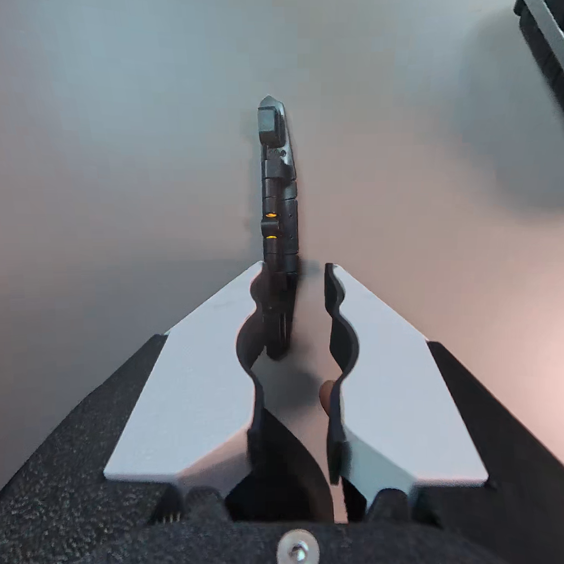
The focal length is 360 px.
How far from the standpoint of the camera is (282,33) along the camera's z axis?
6.59 inches

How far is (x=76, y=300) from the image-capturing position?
172 mm

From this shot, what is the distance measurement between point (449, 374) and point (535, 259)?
0.102m

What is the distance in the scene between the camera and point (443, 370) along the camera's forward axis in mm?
82

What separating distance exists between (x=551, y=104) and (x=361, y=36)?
3.40 inches

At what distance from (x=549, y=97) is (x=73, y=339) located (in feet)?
0.771

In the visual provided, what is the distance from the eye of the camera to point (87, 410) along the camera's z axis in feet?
0.247

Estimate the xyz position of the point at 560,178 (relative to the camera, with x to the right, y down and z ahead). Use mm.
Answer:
(118, -43, 149)

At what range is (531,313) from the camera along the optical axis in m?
0.148

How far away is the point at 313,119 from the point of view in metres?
0.164

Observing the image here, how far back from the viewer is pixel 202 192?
168 millimetres

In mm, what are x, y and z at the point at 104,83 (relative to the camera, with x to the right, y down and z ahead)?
(-80, -90, 176)

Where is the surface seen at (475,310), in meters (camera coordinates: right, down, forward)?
(0.084, 0.013, 0.151)

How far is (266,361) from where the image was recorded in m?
0.161

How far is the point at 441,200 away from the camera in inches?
6.10
